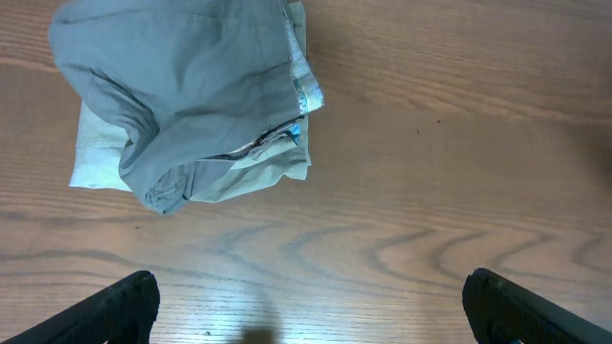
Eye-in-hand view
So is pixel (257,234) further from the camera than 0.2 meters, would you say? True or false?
True.
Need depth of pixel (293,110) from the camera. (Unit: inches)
About 14.1 inches.
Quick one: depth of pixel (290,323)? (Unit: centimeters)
About 43.3 centimeters.
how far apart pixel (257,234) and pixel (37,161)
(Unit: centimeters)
About 29.6 centimeters.
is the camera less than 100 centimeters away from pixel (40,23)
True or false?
True.
